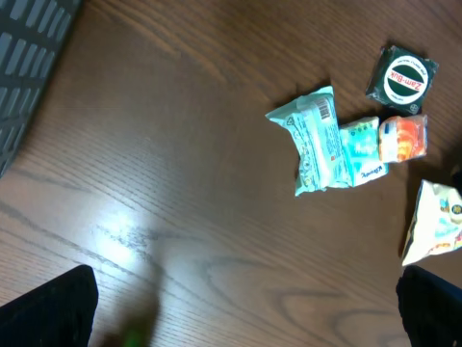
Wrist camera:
(1) What is the distance that the fingertips are from the teal packet at x=307, y=116 in cm?
Solution: Around 27.8 cm
(2) The gripper needs to line up with the snack bag at x=401, y=130; what side-to-side move does that take in cm?
Solution: Right: 18.0 cm
(3) How far forward until the jaws are level with the snack bag at x=401, y=130 in cm?
Solution: Around 27.2 cm
